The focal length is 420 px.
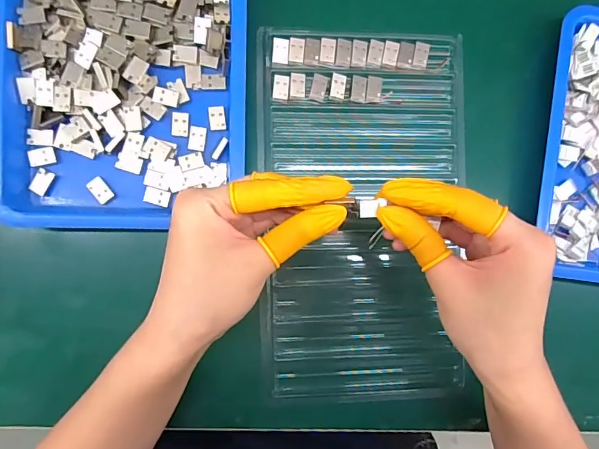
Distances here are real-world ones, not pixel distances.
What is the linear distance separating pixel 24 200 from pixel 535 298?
346 mm

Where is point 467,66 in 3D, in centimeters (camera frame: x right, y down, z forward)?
(14.4, -13.5, 35.4)

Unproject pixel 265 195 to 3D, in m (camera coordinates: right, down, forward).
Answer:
(-0.018, -0.016, 0.234)

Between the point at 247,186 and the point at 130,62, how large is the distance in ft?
0.546

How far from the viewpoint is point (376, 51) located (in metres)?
0.338

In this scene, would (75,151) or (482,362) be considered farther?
(75,151)

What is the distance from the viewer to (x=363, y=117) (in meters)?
0.340

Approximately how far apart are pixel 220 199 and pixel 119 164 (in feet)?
0.466

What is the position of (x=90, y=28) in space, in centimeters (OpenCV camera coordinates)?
(-14.8, -14.0, 33.0)

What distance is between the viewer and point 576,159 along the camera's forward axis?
32.7 cm

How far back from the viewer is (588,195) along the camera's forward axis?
33.3 cm

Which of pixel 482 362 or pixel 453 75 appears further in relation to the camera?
pixel 453 75

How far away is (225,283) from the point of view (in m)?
0.229

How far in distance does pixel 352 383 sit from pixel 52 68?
0.325 meters

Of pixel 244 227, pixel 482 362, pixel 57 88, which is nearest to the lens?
pixel 482 362

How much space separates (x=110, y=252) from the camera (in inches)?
13.86

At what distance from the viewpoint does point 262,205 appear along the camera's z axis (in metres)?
0.235

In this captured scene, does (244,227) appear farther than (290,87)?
No

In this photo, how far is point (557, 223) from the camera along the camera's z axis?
1.085 feet

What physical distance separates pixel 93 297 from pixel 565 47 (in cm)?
42.1

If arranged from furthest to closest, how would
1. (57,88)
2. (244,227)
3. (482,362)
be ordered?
1. (57,88)
2. (244,227)
3. (482,362)

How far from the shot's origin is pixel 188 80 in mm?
337
